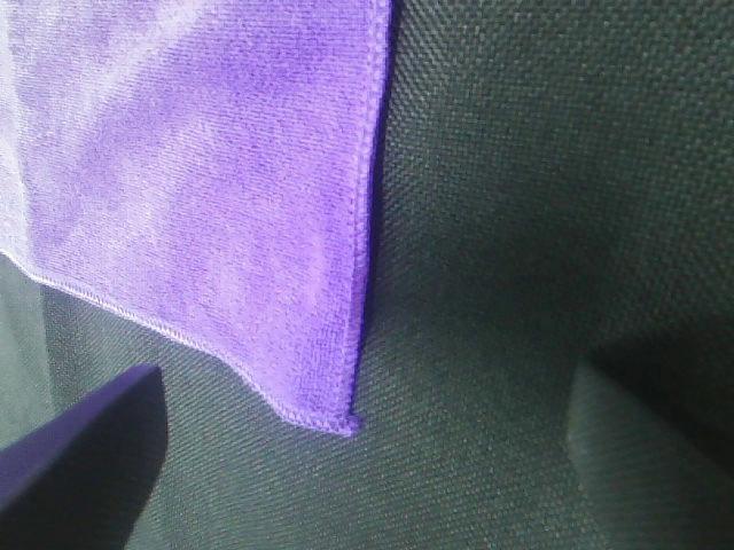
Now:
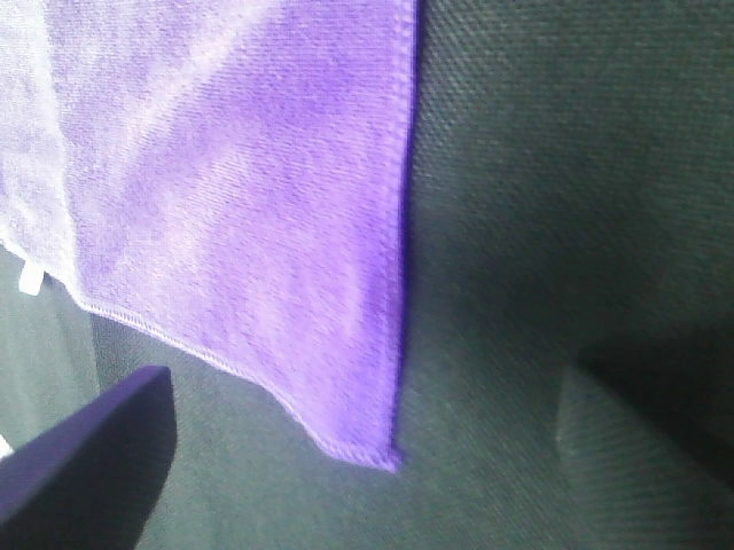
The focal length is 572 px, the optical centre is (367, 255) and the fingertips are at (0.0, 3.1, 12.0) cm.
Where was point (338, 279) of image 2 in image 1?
[304, 248]
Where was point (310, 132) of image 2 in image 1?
[279, 101]
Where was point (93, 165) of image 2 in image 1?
[47, 131]
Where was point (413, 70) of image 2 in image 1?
[388, 40]
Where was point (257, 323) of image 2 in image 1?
[217, 294]
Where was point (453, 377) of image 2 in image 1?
[420, 341]
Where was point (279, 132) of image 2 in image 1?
[247, 100]
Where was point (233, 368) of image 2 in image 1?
[190, 340]
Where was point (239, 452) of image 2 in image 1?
[193, 425]
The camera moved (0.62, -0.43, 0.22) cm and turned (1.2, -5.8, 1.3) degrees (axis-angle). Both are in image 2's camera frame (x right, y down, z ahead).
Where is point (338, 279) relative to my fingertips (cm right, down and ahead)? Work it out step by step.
Same point in image 1: (304, 248)
Lens distortion: small
Without the rotation = (304, 248) rotated by (-1.2, 5.8, -1.3) degrees = (362, 261)
Parallax in x = 362 - 338 = 24 px
Pixels from centre = 362 - 367 = -5 px
Depth = (focal length · move right - pixels from centre · move ahead) / parallax = (572 · 0.62 - (-5) · 0.22) / 24 = (354.64 - (-1.1)) / 24 = 355.74 / 24 = 14.8 cm
Right of the camera = (x - centre x) · depth / focal length = (338 - 367) · 14.8 / 572 = -0.8 cm
Down from the camera = (y - centre y) · depth / focal length = (279 - 255) · 14.8 / 572 = 0.6 cm
From the fingertips = (right, down, depth) - fingertips = (-0.8, 0.6, 14.8) - (0.0, 3.1, 12.0) = (-0.8, -2.5, 2.8) cm
Between the fingers? no
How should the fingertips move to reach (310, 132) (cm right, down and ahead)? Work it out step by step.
Same point in image 1: (279, 101)
Lens distortion: small
Without the rotation = (279, 101) rotated by (-1.2, 5.8, -1.3) degrees = (335, 117)
Parallax in x = 335 - 310 = 25 px
Pixels from centre = 335 - 367 = -32 px
Depth = (focal length · move right - pixels from centre · move ahead) / parallax = (572 · 0.62 - (-32) · 0.22) / 25 = (354.64 - (-7.04)) / 25 = 361.68 / 25 = 14.5 cm
Right of the camera = (x - centre x) · depth / focal length = (310 - 367) · 14.5 / 572 = -1.4 cm
Down from the camera = (y - centre y) · depth / focal length = (132 - 255) · 14.5 / 572 = -3.1 cm
From the fingertips = (right, down, depth) - fingertips = (-1.4, -3.1, 14.5) - (0.0, 3.1, 12.0) = (-1.4, -6.2, 2.5) cm
Between the fingers? no
